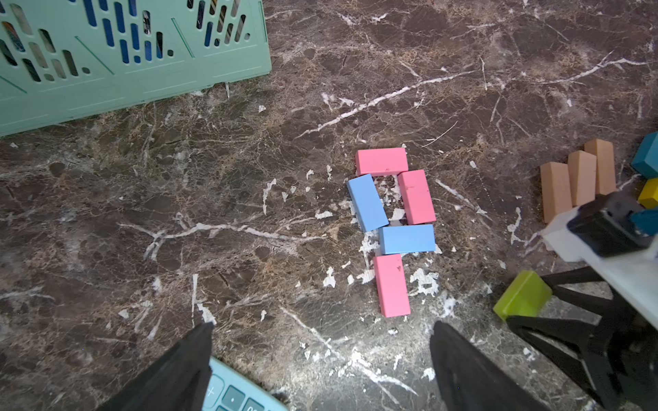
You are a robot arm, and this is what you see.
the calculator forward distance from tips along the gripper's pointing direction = 5.8 centimetres.
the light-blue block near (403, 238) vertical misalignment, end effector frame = Down by 6.1 centimetres.
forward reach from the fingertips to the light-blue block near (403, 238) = 15.3 centimetres.
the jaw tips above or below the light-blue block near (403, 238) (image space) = Below.
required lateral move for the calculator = Left.
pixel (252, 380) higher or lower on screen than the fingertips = Lower.
